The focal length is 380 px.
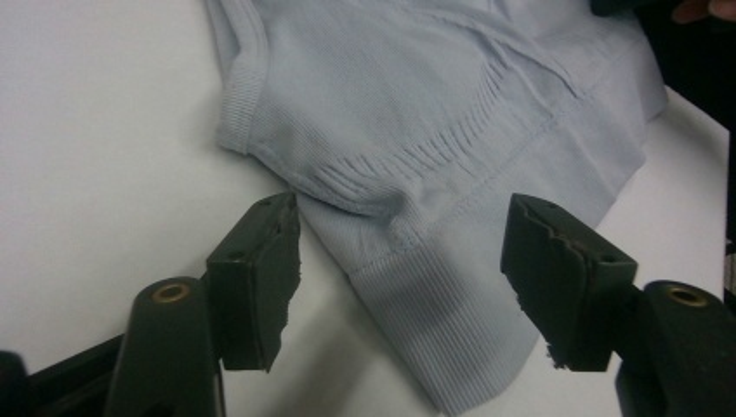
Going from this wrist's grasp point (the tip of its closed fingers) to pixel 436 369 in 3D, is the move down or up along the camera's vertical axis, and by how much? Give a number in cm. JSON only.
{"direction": "down", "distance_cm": 4.7}

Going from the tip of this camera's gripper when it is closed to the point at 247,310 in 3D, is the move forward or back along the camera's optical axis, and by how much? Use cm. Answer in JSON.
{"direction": "back", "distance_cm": 4.3}

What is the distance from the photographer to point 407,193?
0.128 metres

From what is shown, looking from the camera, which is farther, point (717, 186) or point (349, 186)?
point (717, 186)

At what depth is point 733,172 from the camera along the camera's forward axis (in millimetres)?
282

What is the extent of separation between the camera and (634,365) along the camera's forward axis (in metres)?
0.065

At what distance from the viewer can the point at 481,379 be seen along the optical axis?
0.129m

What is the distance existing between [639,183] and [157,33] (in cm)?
28.5

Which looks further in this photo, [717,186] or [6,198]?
[717,186]

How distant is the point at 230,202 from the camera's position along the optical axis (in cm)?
14.3

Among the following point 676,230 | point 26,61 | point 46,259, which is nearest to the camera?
point 46,259

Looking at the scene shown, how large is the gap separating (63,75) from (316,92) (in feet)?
0.332

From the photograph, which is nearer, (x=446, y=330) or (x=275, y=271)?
(x=275, y=271)

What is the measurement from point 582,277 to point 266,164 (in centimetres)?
11.1

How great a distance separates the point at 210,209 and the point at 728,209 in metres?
0.327

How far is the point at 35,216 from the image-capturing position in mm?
120

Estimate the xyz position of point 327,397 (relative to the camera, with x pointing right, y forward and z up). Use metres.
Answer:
(-0.013, 0.118, -0.059)

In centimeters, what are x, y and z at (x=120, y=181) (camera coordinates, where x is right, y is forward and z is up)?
(-8.9, 13.4, 1.0)

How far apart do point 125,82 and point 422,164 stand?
0.422ft

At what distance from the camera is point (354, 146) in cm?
14.0

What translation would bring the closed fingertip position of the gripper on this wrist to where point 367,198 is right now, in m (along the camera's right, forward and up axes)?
(-0.010, 0.014, 0.011)

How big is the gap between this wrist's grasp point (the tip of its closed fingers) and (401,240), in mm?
8

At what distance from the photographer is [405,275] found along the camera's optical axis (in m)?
0.120

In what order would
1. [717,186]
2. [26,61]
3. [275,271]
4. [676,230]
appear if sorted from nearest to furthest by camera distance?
[275,271] → [26,61] → [676,230] → [717,186]

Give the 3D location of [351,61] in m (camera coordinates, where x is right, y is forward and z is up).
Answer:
(-0.007, 0.169, 0.066)

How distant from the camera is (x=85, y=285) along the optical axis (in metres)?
0.114

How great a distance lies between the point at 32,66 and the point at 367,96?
0.133 metres
